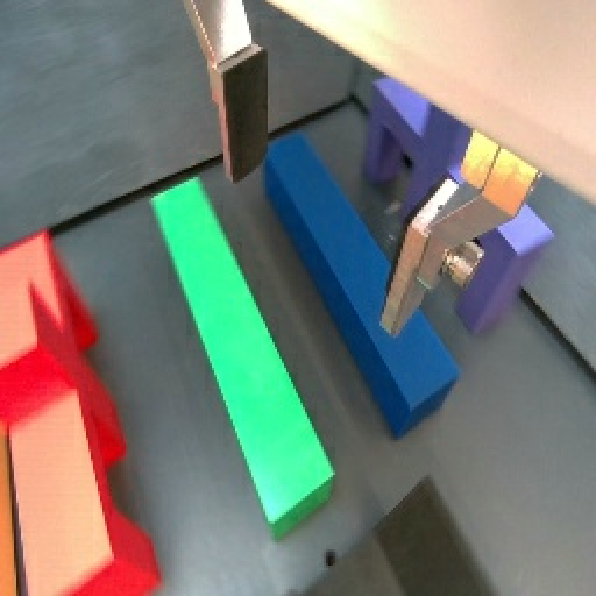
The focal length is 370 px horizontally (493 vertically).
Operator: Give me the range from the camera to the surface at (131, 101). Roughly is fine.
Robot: 31 centimeters.
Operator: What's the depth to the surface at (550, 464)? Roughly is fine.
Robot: 22 centimeters.
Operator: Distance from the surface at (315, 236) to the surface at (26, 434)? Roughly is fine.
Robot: 18 centimeters.
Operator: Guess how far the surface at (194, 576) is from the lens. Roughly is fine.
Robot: 20 centimeters.
